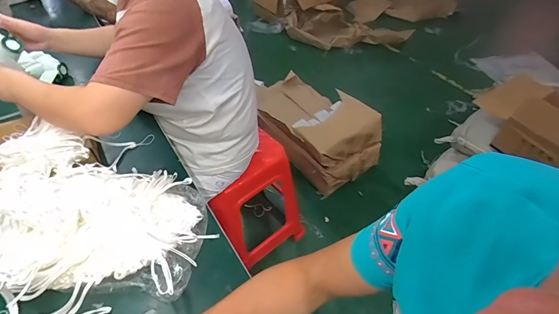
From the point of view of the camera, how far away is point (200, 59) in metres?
0.671

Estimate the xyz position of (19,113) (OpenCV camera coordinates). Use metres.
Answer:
(-0.562, -0.095, 0.720)

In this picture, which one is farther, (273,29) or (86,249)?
(273,29)

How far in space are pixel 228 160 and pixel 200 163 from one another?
7.1cm

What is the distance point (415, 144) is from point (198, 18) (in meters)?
1.304

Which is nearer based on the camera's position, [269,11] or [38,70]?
[38,70]

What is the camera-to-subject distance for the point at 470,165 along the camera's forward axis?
11.65 inches

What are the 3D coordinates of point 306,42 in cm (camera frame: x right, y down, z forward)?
(17.8, -76.0, 221.7)

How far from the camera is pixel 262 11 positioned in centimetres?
246.9

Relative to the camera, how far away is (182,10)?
23.97 inches

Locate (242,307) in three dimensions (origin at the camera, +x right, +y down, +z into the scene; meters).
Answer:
(-0.046, 0.189, 0.418)

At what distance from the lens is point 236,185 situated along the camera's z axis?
0.958m

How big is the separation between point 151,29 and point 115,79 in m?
0.107

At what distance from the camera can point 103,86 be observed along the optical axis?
0.546m

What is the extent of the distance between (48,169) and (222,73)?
1.233 feet

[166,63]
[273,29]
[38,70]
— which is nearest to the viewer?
[166,63]

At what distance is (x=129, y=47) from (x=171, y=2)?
11.6 centimetres

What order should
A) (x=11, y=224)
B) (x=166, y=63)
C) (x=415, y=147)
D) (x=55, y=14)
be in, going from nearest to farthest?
(x=11, y=224), (x=166, y=63), (x=55, y=14), (x=415, y=147)

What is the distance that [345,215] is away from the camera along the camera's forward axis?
1.417 metres

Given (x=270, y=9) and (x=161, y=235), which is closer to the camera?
(x=161, y=235)

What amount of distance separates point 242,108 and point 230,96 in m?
0.053

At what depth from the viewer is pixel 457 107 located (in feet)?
6.083

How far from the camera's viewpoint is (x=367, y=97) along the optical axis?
6.271 ft
